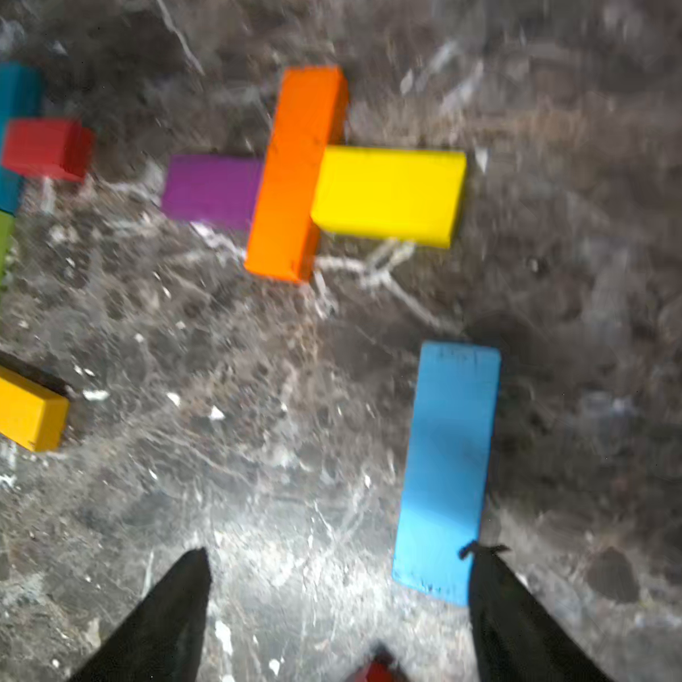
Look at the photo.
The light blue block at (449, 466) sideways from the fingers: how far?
4.3 cm right.
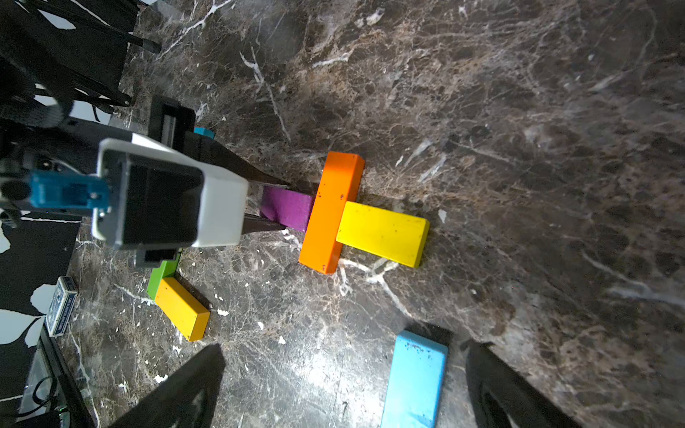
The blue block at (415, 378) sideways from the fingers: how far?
4.3 cm right.
